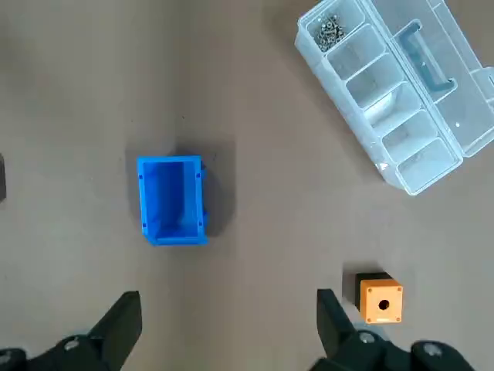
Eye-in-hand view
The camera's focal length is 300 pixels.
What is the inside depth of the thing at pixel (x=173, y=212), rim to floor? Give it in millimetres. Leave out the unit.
76
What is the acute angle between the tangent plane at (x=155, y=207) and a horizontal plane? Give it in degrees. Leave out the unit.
83
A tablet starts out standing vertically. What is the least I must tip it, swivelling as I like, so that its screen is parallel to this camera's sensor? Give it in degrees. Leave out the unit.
82
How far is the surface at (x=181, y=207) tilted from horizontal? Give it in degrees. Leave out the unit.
0
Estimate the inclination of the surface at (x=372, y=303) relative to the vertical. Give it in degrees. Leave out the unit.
86
